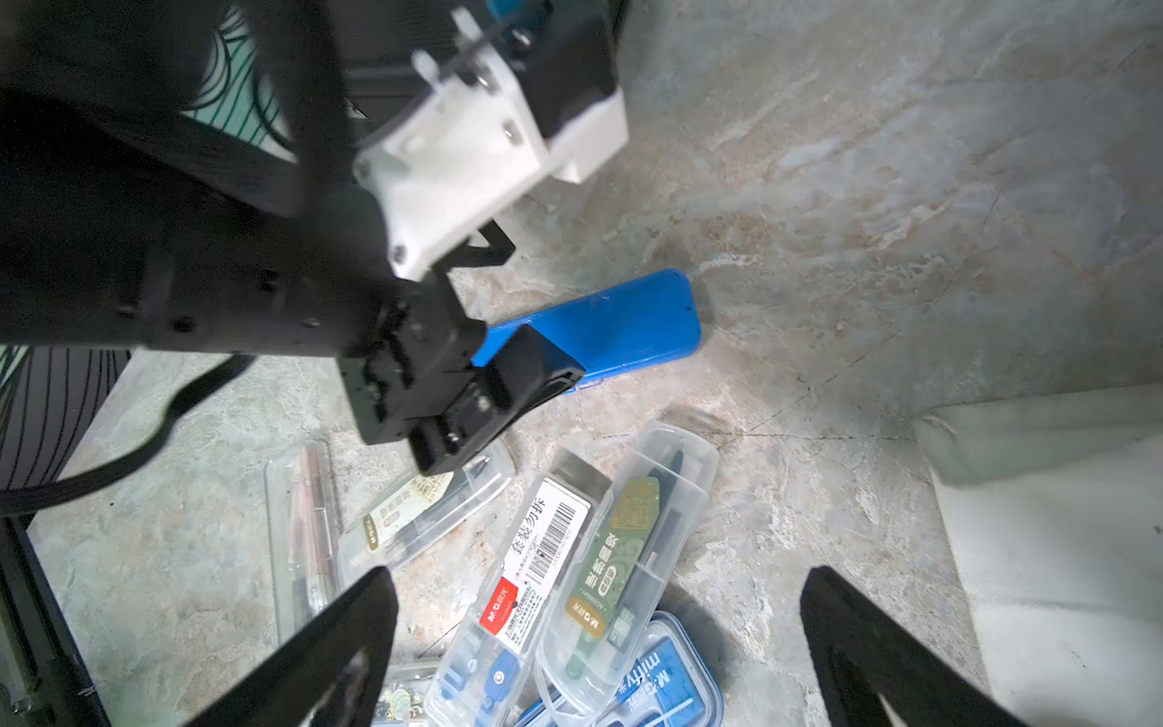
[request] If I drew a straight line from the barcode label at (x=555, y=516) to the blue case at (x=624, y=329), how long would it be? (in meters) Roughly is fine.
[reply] 0.11 m.
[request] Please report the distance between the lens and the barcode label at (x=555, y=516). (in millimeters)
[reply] 225 mm.
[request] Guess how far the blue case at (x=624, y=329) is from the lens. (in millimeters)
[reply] 246 mm.
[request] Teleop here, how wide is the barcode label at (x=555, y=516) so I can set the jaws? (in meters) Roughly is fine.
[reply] 0.03 m.
